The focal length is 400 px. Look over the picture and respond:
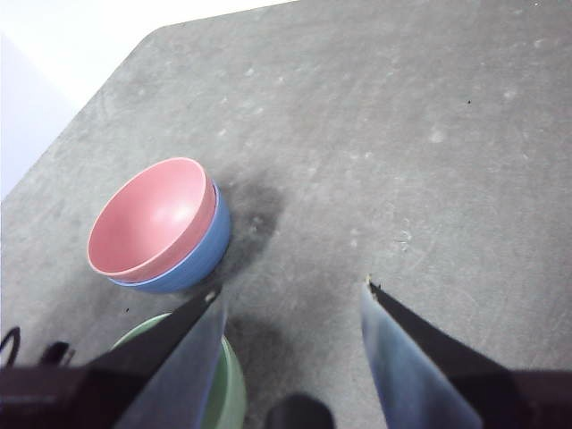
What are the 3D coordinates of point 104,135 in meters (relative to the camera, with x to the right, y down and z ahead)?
(-0.357, -0.147, 0.765)

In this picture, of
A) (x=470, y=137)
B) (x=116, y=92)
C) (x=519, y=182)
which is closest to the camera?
(x=519, y=182)

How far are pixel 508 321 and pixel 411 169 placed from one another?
0.181m

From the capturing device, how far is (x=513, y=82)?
443 millimetres

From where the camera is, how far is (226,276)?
44.9cm

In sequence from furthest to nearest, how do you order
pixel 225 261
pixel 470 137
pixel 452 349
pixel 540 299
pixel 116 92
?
pixel 116 92 → pixel 225 261 → pixel 470 137 → pixel 540 299 → pixel 452 349

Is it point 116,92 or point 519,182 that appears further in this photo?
point 116,92

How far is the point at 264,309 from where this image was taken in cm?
40.4

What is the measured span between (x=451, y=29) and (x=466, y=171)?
0.805ft

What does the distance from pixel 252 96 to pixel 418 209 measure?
14.05 inches

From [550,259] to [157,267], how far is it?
33.0cm

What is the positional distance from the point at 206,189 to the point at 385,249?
0.605ft

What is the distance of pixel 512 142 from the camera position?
0.400 metres

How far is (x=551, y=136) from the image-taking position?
38.7cm

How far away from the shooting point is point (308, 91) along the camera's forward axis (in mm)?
587

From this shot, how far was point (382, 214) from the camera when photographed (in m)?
0.412

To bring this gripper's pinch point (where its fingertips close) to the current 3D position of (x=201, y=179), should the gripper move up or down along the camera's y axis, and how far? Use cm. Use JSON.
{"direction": "up", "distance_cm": 6.3}

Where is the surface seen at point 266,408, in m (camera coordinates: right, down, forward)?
(-0.023, 0.168, 0.346)

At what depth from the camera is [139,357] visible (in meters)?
0.082

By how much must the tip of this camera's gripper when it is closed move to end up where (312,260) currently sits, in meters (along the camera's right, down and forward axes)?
(0.020, 0.023, 0.281)

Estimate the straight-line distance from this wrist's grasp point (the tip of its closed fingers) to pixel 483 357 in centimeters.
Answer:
6.3

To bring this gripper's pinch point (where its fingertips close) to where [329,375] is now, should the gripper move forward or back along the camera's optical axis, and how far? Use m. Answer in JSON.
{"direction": "forward", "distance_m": 0.209}

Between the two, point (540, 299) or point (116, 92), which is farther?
point (116, 92)

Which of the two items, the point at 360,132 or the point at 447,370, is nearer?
the point at 447,370

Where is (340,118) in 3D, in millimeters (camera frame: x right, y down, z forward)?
(61, -124, 526)

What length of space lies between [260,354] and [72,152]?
614mm

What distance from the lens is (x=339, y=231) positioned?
1.381 feet
